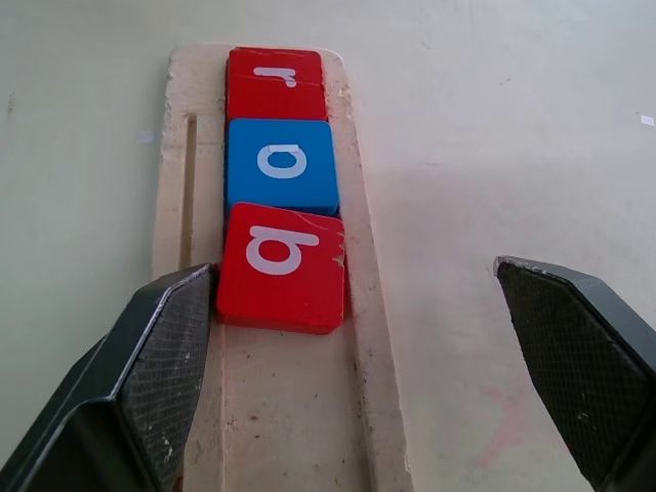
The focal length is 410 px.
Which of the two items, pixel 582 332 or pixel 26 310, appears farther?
pixel 26 310

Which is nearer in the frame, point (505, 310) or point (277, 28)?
point (505, 310)

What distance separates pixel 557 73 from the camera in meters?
0.159

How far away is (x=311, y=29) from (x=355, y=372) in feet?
0.420

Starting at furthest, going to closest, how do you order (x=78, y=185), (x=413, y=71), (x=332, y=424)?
1. (x=413, y=71)
2. (x=78, y=185)
3. (x=332, y=424)

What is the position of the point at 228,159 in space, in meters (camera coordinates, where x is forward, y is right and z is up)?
(0.115, -0.027, 0.025)

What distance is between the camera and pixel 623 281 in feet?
0.402

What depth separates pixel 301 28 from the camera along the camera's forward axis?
15.5cm

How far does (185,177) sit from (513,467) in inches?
4.53

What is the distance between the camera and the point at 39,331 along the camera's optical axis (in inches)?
3.96

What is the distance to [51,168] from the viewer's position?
0.120 metres

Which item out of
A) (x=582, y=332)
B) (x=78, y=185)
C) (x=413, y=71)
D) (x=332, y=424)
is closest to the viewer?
(x=582, y=332)

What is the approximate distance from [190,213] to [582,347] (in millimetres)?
96

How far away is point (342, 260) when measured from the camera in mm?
103

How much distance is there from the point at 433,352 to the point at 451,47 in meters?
0.121

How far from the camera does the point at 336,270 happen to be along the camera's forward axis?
0.334ft

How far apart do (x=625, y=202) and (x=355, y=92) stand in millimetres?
100

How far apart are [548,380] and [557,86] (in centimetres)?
12.7

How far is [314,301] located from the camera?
9.8cm

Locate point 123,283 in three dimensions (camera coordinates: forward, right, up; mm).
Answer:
(108, -53, -10)

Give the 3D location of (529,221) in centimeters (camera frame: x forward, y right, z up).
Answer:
(12.9, 6.6, 0.8)

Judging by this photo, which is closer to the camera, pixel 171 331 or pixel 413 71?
pixel 171 331

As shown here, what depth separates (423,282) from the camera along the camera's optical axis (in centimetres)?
11.6
